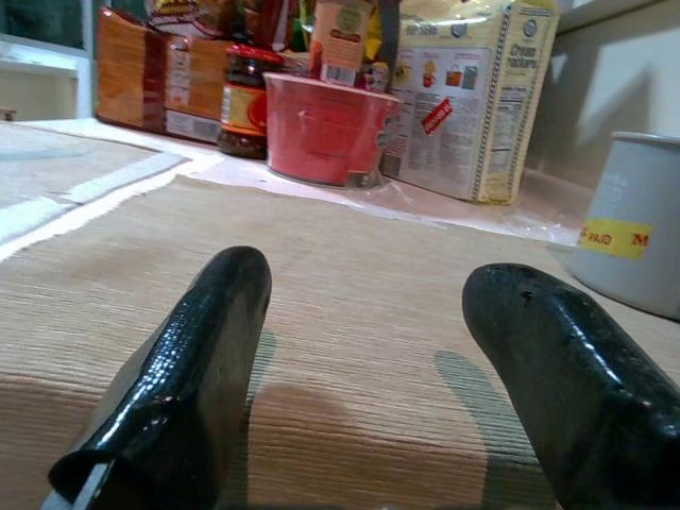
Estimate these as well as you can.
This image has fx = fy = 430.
extra camera distance the spot at pixel <254, 157> compared to the spot at pixel <486, 324>: 36.6 cm
extra camera distance the spot at pixel <590, 99> compared to the spot at pixel <139, 266>: 29.9 cm
extra camera distance the spot at pixel <410, 167> compared to the spot at pixel <273, 125>: 9.4 cm
the spot at pixel <182, 279> camera range: 15.5 cm
Euclidean the spot at pixel <590, 99>–the spot at pixel <273, 125>: 34.2 cm
